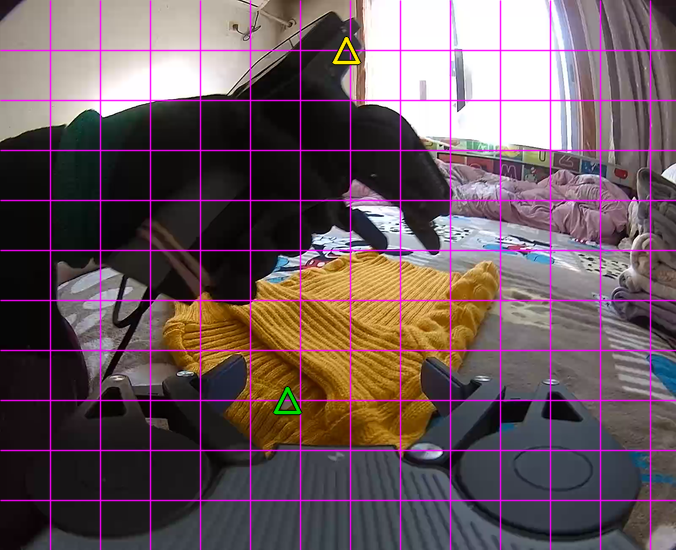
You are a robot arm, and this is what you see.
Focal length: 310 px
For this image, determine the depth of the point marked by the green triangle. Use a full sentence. From the viewpoint of this photo, the point marked by the green triangle is 17.7 centimeters away.
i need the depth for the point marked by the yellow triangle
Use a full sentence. The point marked by the yellow triangle is at a depth of 13.3 centimeters.
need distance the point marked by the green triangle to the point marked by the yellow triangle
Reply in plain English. Straight-line distance, the point marked by the green triangle to the point marked by the yellow triangle: 20.0 centimeters.
